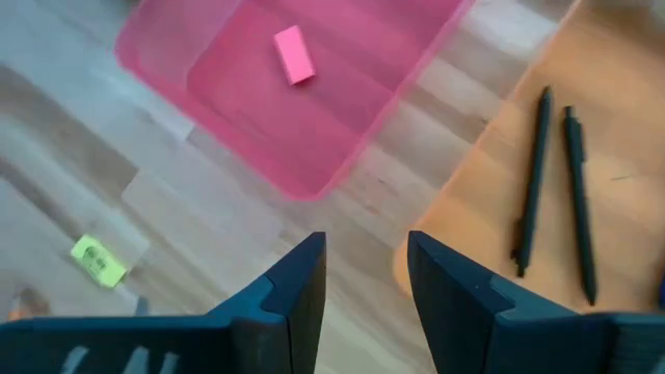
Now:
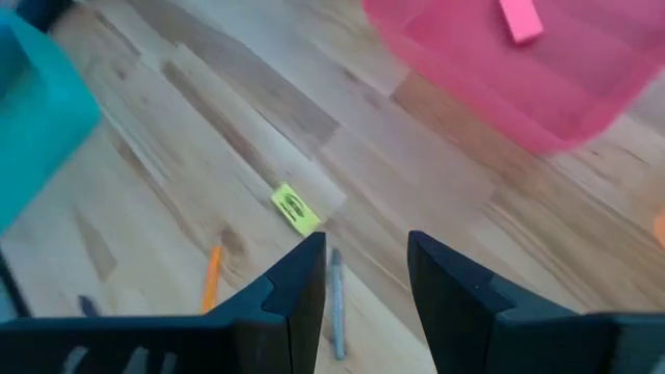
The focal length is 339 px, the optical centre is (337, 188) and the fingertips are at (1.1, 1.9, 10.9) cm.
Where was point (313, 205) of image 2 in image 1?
[117, 254]
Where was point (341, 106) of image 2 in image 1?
[138, 149]
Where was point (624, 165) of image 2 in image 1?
[382, 196]
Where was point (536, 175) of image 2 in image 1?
[316, 210]
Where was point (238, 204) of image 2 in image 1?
[38, 260]
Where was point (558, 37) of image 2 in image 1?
[331, 75]
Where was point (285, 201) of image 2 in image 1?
[86, 253]
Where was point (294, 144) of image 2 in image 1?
[94, 192]
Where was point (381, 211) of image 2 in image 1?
[185, 255]
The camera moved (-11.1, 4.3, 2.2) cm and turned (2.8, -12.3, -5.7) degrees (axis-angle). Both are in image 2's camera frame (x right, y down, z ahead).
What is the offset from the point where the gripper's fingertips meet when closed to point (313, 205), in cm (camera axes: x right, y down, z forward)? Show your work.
Match in image 1: (117, 254)
Lens distortion: small
Corrected for the turn = (117, 254) rotated by (-2.8, 12.3, 5.7) degrees = (202, 247)
Parallax in x = 202 - 313 = -111 px
Pixels from centre = 202 - 337 = -135 px
Depth = (focal length · move right - pixels from centre · move ahead) / parallax = (339 · (-11.1) - (-135) · 2.2) / (-111) = (-3762.9 - (-297)) / (-111) = -3465.9 / (-111) = 31.2 cm
Right of the camera = (x - centre x) · depth / focal length = (313 - 337) · 31.2 / 339 = -2.2 cm
Down from the camera = (y - centre y) · depth / focal length = (205 - 188) · 31.2 / 339 = 1.6 cm
From the fingertips = (right, down, depth) - fingertips = (-2.2, 1.6, 31.2) - (1.1, 1.9, 10.9) = (-3.3, -0.3, 20.3) cm
Between the fingers? no
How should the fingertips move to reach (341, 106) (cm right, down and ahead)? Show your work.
Match in image 1: (138, 149)
Lens distortion: small
Corrected for the turn = (138, 149) rotated by (-2.8, 12.3, 5.7) degrees = (230, 154)
Parallax in x = 230 - 341 = -111 px
Pixels from centre = 230 - 337 = -107 px
Depth = (focal length · move right - pixels from centre · move ahead) / parallax = (339 · (-11.1) - (-107) · 2.2) / (-111) = (-3762.9 - (-235.4)) / (-111) = -3527.5 / (-111) = 31.8 cm
Right of the camera = (x - centre x) · depth / focal length = (341 - 337) · 31.8 / 339 = 0.4 cm
Down from the camera = (y - centre y) · depth / focal length = (106 - 188) · 31.8 / 339 = -7.7 cm
From the fingertips = (right, down, depth) - fingertips = (0.4, -7.7, 31.8) - (1.1, 1.9, 10.9) = (-0.7, -9.6, 20.9) cm
Between the fingers? no
